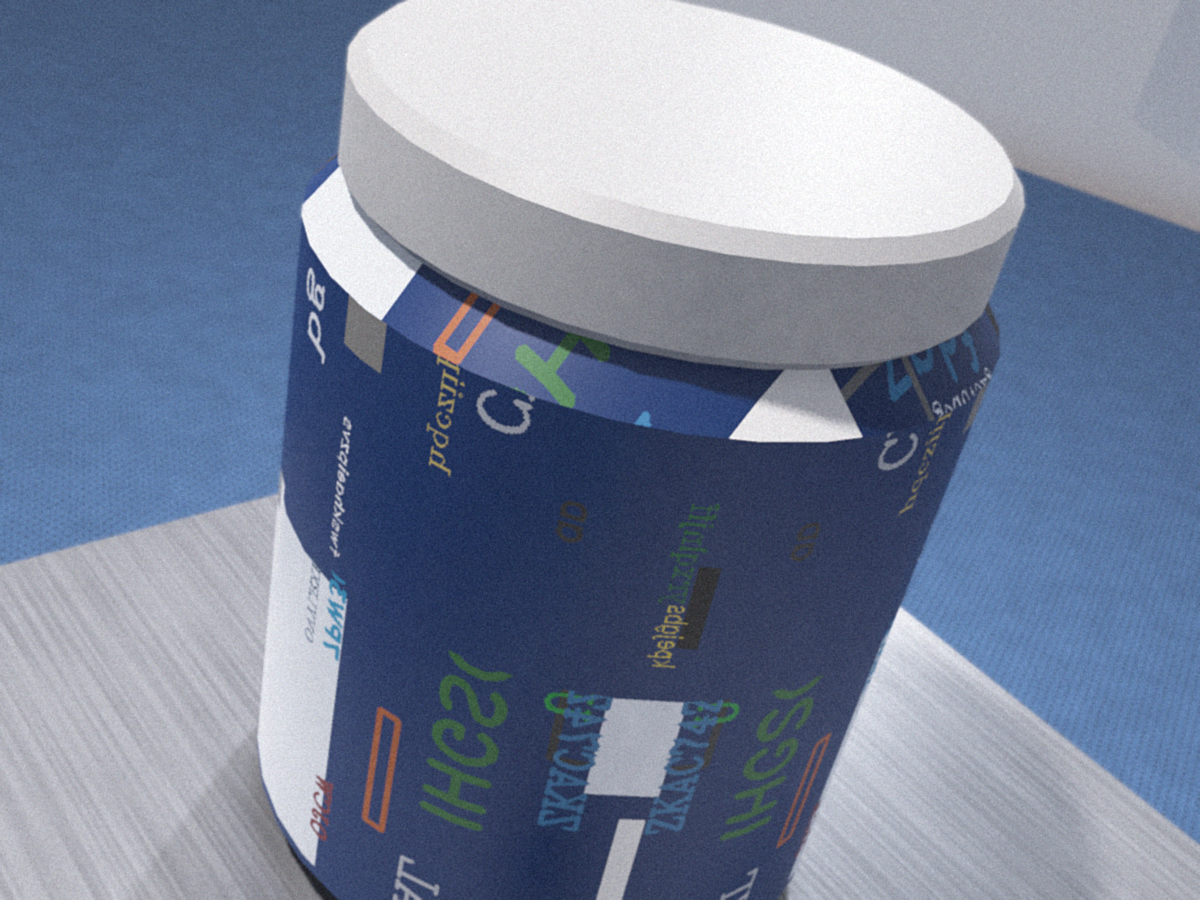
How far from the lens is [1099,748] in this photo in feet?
7.421

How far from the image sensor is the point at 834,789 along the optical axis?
0.762 ft

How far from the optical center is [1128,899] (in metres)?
0.224

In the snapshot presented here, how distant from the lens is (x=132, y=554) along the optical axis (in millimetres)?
248

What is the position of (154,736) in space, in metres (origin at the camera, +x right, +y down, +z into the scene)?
(-0.068, 0.044, 0.214)

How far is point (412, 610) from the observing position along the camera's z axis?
15.8cm

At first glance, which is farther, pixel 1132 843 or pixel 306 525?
pixel 1132 843

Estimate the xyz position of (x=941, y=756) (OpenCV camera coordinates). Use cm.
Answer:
(5.9, 5.3, 24.4)

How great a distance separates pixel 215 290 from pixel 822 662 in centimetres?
293.0

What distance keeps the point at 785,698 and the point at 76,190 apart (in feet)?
10.961

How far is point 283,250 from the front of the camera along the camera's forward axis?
3162 mm

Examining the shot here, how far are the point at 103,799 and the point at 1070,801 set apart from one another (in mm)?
157

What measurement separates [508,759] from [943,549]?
2.587 m

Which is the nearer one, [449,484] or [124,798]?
[449,484]

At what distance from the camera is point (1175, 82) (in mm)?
5189

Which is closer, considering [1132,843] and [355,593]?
[355,593]

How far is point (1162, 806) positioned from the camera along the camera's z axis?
2175mm
